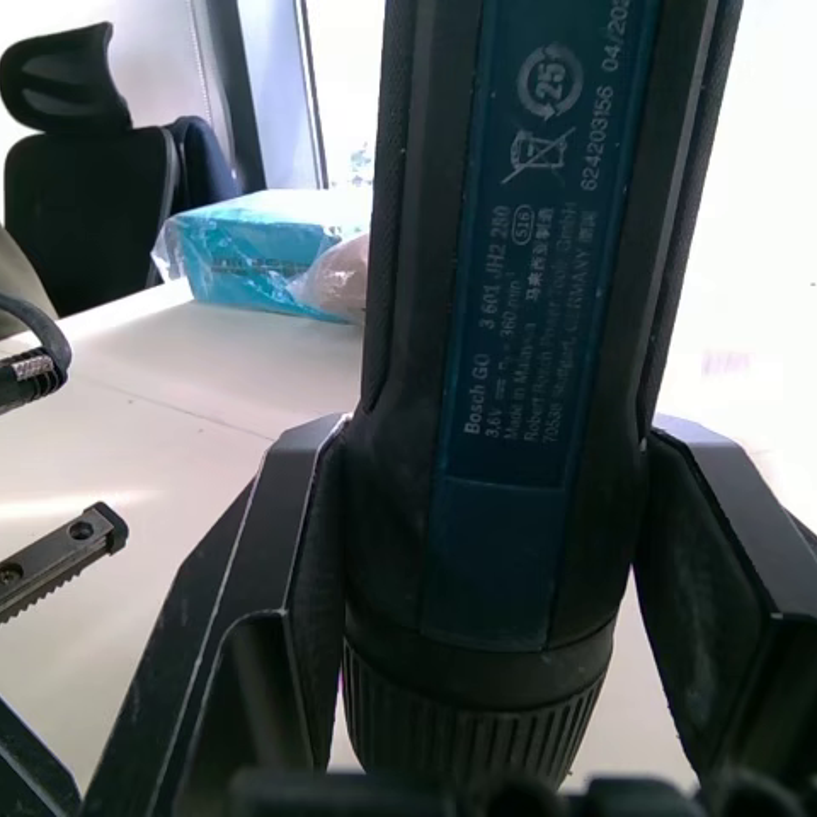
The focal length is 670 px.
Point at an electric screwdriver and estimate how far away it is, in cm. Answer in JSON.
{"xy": [543, 145], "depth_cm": 6.0}
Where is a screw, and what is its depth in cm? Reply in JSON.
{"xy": [5, 574], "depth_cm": 16.6}
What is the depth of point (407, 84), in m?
0.062
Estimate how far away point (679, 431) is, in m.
0.079
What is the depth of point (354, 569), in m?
0.081
